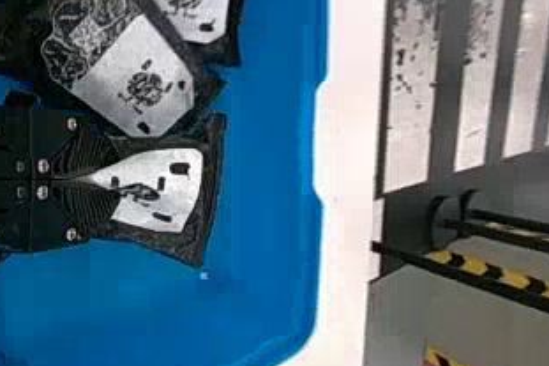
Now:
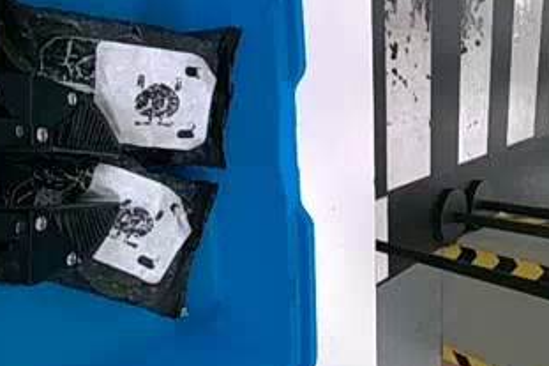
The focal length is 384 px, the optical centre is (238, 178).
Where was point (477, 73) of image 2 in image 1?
[480, 84]
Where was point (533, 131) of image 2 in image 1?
[531, 146]
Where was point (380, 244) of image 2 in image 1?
[374, 244]
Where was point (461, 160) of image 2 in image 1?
[458, 168]
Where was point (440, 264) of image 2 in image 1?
[430, 267]
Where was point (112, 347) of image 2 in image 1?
[140, 302]
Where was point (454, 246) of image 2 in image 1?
[444, 251]
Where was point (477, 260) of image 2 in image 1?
[466, 266]
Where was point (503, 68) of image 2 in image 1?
[506, 81]
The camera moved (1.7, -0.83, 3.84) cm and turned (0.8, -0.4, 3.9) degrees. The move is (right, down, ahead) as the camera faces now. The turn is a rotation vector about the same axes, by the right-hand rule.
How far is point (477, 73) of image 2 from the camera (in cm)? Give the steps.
In image 1: (480, 84)
Lens distortion: small
Corrected for the turn = (480, 84) rotated by (-0.8, 0.4, -3.9) degrees = (476, 73)
Parallax in x = 476 - 477 = -1 px, too small to triangulate
Depth by eye ≈ 221.3 cm
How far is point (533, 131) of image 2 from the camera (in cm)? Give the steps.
In image 1: (531, 146)
Lens distortion: small
Corrected for the turn = (531, 146) rotated by (-0.8, 0.4, -3.9) degrees = (532, 131)
Parallax in x = 532 - 533 = -1 px, too small to triangulate
Depth by eye ≈ 291.9 cm
